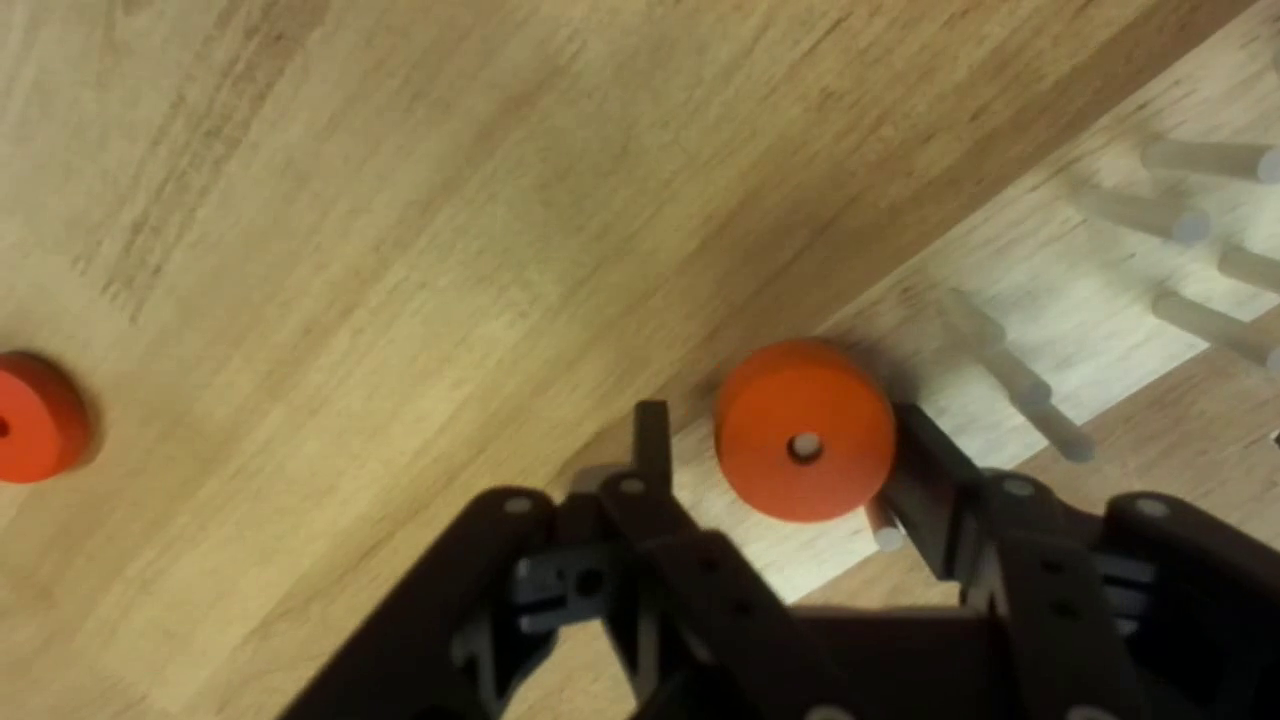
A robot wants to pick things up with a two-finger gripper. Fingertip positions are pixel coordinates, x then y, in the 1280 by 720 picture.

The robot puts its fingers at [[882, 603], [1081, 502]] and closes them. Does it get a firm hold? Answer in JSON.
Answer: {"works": false, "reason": "misses"}

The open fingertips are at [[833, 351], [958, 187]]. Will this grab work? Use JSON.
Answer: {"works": false, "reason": "misses"}

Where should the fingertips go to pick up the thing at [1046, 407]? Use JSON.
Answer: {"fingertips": [[915, 441], [1138, 321]]}

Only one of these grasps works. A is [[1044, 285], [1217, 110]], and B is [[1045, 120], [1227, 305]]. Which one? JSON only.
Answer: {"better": "B", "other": "blocked"}

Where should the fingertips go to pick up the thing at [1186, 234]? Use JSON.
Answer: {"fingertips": [[1020, 127], [1253, 299]]}

